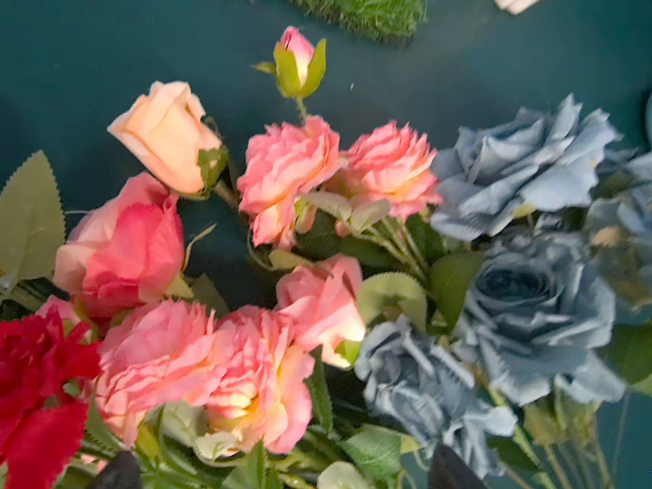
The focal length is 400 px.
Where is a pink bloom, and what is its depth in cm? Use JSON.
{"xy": [292, 156], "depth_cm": 19.6}
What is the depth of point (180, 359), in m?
0.161
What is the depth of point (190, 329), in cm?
16.7
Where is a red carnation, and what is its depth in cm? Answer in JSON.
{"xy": [15, 422], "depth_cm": 12.5}
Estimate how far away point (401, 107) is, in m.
0.299
